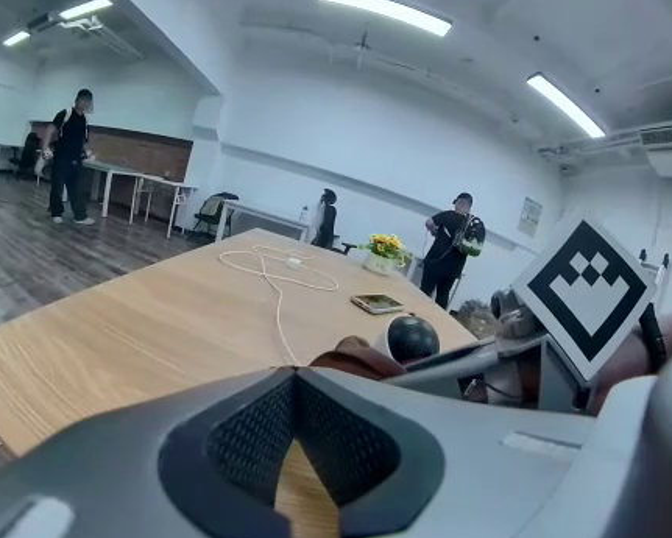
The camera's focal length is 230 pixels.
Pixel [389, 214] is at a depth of 3.3 metres.
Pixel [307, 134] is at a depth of 2.9 metres.
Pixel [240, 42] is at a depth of 2.3 metres.
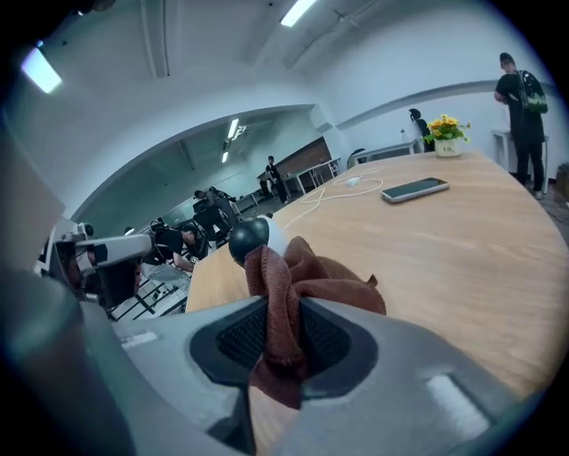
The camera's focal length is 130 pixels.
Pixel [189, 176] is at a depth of 4.7 metres.
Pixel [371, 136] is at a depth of 2.2 metres.
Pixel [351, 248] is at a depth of 0.2 metres.
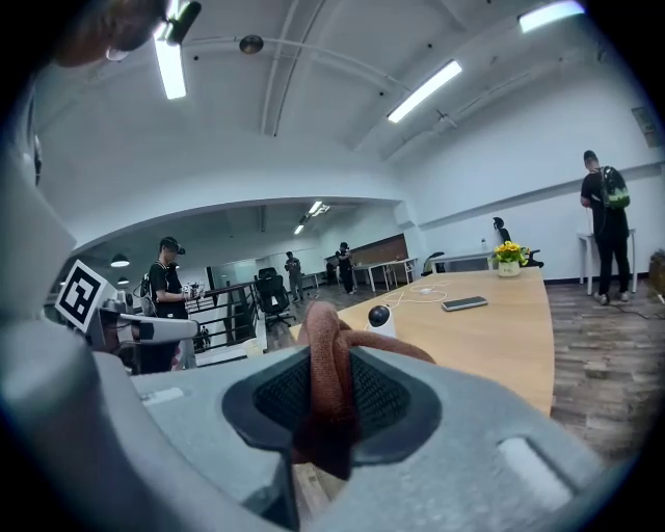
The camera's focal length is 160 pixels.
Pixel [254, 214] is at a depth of 5.3 metres.
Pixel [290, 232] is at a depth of 5.7 metres.
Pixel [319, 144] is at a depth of 2.5 metres.
